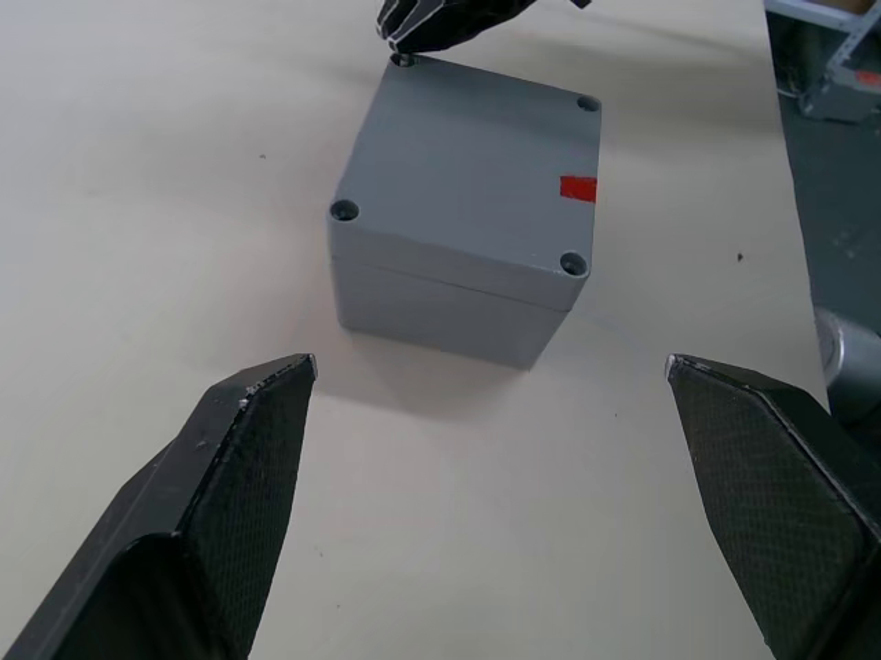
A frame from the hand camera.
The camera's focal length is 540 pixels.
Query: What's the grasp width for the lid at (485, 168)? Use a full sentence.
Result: Edge to edge, the lid at (485, 168) spans 7.1 centimeters.
